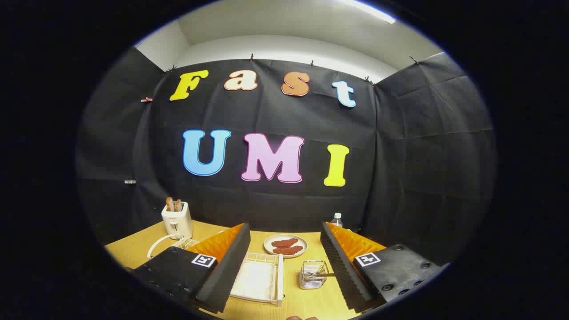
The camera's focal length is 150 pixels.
> The pale plate seen at [286, 246]: more than 0.9 m from the lens or not? Return a boolean.
false
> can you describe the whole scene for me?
a light wooden table holds a plate with reddish-brown items on it, a white rack or tray, a small clear container, a bottle and a white holder with brown things sticking out of the top. black cloth hangs around the table, with colourful letters spelling "fast umi" on it. the black and orange jaws of a gripper reach in from the bottom, and the round fisheye image has a black border.
> Work out how far the point seen at [177, 221] is from the camera's viewpoint. In m, please.
0.434 m
> In the actual world, the pale plate seen at [286, 246] is how far from the point seen at [177, 221], in m?
0.495 m
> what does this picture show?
a fisheye view of a two-jawed gripper over a wooden table with a few items on it, in front of a black backdrop with big colourful letters.
